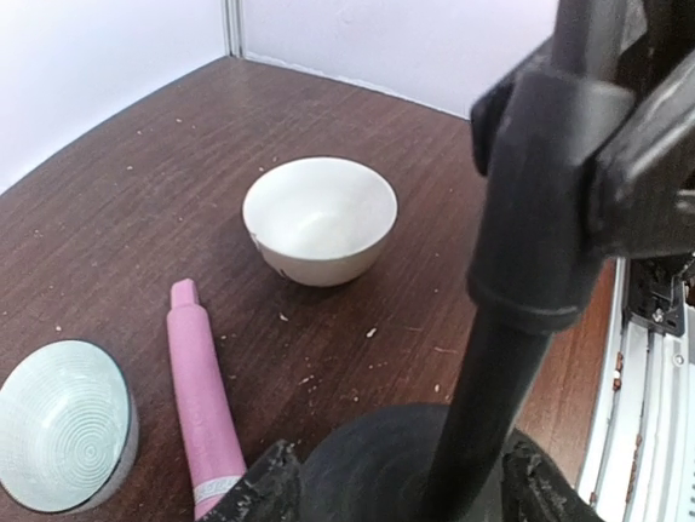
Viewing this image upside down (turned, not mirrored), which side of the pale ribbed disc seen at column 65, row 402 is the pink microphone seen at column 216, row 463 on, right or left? left
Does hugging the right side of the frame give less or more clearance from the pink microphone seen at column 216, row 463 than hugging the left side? more
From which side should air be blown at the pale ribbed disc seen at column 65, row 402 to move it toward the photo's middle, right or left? left
